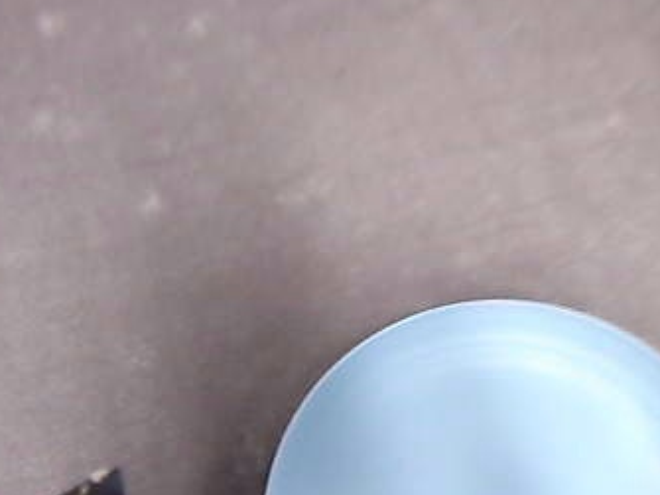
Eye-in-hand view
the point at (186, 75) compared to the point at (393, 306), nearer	The point at (393, 306)
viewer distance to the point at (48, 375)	0.417 m
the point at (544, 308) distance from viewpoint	0.401 m
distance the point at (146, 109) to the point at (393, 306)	0.183 m
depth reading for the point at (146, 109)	0.511 m
